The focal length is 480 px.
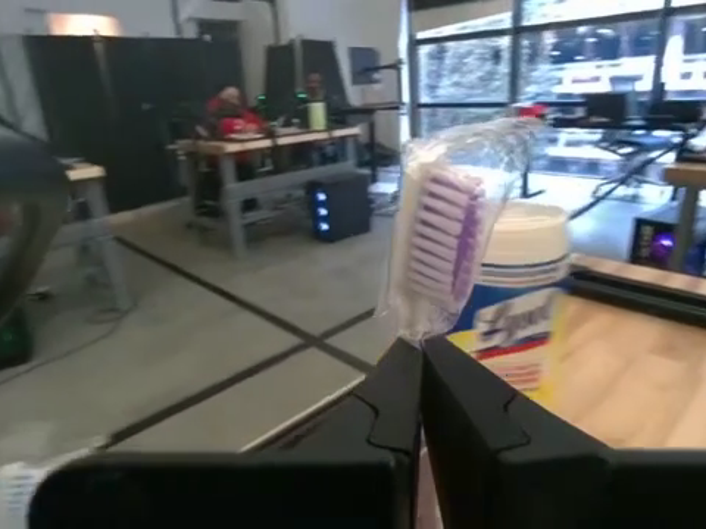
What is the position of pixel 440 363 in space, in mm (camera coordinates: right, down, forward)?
(16, 18, 86)

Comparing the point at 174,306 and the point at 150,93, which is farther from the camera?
the point at 150,93

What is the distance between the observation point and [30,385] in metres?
2.24

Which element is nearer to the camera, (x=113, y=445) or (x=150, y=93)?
(x=113, y=445)

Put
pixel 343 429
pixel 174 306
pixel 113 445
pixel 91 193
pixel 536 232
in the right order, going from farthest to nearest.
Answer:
pixel 174 306 > pixel 91 193 > pixel 113 445 > pixel 536 232 > pixel 343 429

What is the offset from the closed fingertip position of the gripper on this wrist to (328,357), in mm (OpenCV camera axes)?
(-129, 429, 2185)

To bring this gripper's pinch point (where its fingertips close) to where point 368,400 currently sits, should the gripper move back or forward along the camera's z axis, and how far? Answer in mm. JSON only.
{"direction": "back", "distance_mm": 37}

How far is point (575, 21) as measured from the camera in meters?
4.23

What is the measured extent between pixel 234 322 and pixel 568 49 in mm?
3914

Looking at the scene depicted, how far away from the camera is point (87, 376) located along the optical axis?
2.29m

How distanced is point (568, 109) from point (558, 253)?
162.84 inches

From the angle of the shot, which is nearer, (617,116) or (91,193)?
(91,193)

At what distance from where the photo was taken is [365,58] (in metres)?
4.61

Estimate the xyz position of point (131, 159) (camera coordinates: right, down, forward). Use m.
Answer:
(-2.157, -1.027, 4.772)

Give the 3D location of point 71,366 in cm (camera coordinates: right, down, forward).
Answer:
(-137.4, 50.1, 238.7)

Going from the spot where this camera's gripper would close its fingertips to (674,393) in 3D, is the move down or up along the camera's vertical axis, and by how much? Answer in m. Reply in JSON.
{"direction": "down", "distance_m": 0.116}

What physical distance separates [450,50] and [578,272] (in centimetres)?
511.4

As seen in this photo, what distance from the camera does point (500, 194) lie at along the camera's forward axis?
0.311 feet

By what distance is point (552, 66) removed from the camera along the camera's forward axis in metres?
4.49

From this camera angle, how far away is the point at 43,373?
2329 mm

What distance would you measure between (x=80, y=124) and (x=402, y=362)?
5162 mm

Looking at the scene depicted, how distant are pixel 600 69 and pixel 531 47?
73.1 centimetres

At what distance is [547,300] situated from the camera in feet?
1.25

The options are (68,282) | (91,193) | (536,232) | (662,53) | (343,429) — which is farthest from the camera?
(662,53)

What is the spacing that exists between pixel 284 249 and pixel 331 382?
202.0 cm

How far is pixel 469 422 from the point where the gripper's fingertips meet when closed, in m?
0.04

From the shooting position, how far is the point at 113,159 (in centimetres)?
466.1
